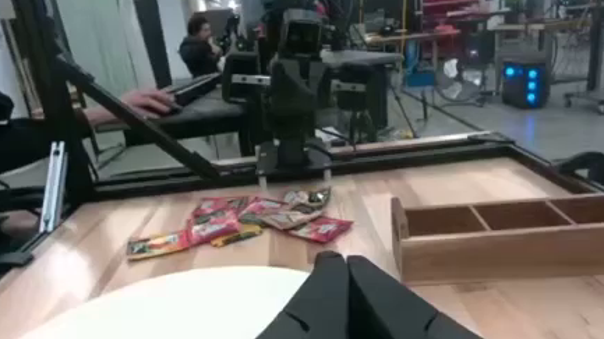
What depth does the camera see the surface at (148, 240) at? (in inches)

21.5 in

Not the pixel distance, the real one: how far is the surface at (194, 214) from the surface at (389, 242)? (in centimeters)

26.7 cm

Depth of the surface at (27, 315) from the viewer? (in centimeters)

41.9 cm

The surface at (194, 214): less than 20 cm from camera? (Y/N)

N

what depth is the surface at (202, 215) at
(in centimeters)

60.0 cm

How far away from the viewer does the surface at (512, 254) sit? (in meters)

0.398 m

